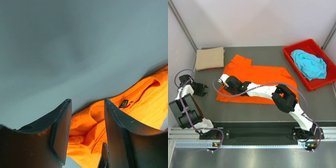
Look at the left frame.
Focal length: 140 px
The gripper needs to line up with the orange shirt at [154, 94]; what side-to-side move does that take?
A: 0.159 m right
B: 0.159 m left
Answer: A
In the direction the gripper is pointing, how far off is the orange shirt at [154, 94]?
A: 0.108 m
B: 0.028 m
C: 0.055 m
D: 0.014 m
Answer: A
